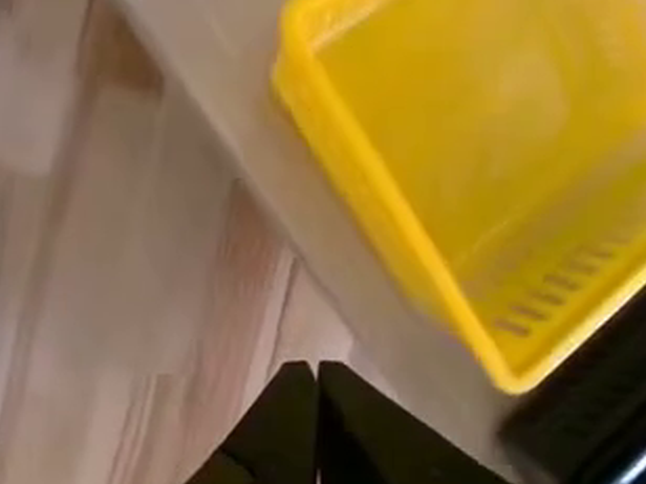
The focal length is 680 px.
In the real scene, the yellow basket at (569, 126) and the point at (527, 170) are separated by 23 millimetres, point to point.
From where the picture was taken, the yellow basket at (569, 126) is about 255 millimetres away.
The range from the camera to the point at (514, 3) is 243 millimetres.
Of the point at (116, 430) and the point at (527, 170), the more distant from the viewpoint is the point at (116, 430).
